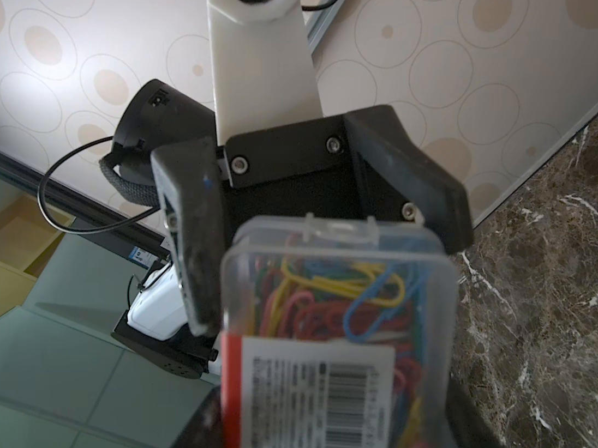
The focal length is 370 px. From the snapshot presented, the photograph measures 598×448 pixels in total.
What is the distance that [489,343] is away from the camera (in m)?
0.518

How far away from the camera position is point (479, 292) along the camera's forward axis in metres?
0.575

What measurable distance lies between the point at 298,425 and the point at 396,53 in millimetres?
573

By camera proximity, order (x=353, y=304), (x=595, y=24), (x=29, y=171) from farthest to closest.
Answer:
1. (x=29, y=171)
2. (x=595, y=24)
3. (x=353, y=304)

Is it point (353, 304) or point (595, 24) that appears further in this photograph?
point (595, 24)

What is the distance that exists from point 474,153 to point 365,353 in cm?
64.8

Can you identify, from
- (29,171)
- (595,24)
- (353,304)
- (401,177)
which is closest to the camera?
(353,304)

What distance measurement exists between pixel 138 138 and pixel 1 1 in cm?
57.6

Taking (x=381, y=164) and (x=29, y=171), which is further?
(x=29, y=171)

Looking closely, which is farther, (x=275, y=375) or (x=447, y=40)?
(x=447, y=40)

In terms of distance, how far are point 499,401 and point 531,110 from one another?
0.427 metres

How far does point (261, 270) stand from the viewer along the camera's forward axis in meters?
0.076

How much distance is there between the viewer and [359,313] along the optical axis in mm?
76

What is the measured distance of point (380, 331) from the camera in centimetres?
7.7

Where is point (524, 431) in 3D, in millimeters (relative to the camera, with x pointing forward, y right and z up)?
(427, 266, -226)

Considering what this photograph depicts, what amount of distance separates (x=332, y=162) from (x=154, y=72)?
0.566 meters

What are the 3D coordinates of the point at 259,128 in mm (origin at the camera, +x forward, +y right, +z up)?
(160, -17, 40)

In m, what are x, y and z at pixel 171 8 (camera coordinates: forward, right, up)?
(0.555, -0.193, 0.309)

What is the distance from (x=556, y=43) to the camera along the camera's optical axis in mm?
513

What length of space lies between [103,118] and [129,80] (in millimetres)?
93

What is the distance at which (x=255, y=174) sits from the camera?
0.154 meters

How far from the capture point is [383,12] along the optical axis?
0.517 metres

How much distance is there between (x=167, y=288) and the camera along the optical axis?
1.200ft
